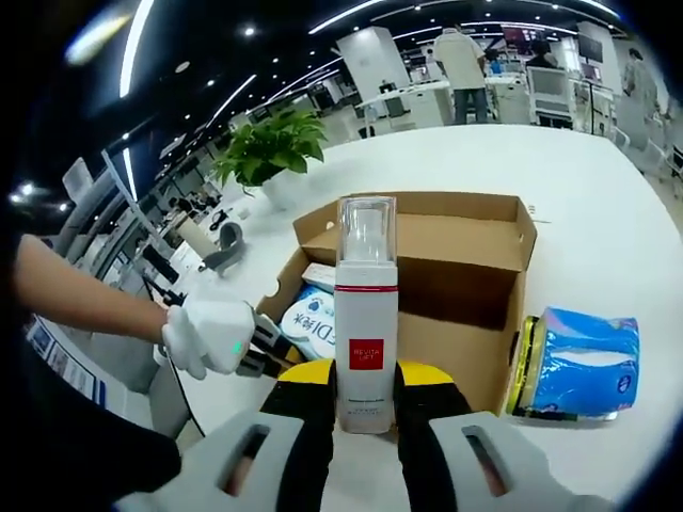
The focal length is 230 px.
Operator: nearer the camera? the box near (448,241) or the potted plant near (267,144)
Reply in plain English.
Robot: In this photo, of the box near (448,241) and the potted plant near (267,144), the one closer to the camera is the box.
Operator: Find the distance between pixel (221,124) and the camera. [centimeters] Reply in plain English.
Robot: The camera sees pixel (221,124) at a depth of 448.0 cm.
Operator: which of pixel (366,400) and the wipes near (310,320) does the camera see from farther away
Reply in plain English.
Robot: Depth comparison of pixel (366,400) and the wipes near (310,320): the farther is the wipes near (310,320).
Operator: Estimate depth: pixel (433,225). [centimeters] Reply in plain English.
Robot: The range from the camera to pixel (433,225) is 30.7 cm.
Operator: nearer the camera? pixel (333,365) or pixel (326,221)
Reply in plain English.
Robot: Looking at pixel (333,365) and pixel (326,221), what sits nearer the lens is pixel (333,365).
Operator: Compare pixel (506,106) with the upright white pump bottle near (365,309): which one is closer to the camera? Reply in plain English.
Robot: Of pixel (506,106) and the upright white pump bottle near (365,309), the one in front from the camera's view is the upright white pump bottle near (365,309).
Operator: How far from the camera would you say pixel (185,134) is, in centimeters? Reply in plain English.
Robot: Relative to the camera, pixel (185,134) sits at a depth of 380.5 cm.
